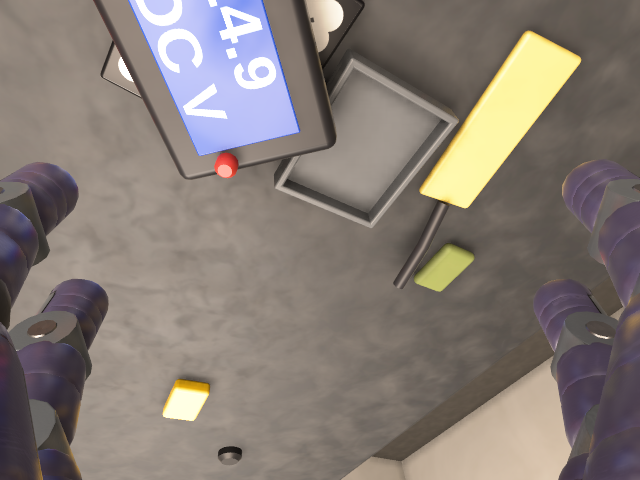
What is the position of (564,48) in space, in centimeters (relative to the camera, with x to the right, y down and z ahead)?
(18.1, -14.2, 32.8)

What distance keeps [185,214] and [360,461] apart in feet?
1.965

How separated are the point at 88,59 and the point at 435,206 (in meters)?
0.301

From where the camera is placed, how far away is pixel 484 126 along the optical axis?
36.0 centimetres

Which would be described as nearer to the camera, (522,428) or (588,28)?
(588,28)

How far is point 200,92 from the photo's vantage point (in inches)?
11.18

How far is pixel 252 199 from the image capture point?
39.6cm

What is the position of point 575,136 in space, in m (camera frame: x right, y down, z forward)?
(0.222, -0.090, 0.384)

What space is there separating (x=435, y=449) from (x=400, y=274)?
234.2cm

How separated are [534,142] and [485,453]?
7.132ft

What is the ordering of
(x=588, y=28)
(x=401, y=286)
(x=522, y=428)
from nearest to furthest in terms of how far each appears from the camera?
(x=588, y=28) < (x=401, y=286) < (x=522, y=428)

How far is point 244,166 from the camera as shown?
12.63 inches

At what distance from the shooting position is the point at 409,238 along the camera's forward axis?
17.50 inches

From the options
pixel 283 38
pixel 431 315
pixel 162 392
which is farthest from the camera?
pixel 162 392

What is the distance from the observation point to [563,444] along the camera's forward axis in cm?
183.8

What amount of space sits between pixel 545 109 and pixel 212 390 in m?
0.505

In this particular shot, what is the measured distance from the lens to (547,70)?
334mm

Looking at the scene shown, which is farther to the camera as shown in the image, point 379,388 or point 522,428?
point 522,428

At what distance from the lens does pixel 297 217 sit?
0.414 metres

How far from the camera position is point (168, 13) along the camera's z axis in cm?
25.6

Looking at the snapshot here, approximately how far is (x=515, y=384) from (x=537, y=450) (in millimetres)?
299

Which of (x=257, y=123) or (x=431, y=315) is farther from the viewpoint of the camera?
(x=431, y=315)

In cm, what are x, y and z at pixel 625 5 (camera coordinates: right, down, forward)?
(21.8, -16.8, 31.6)
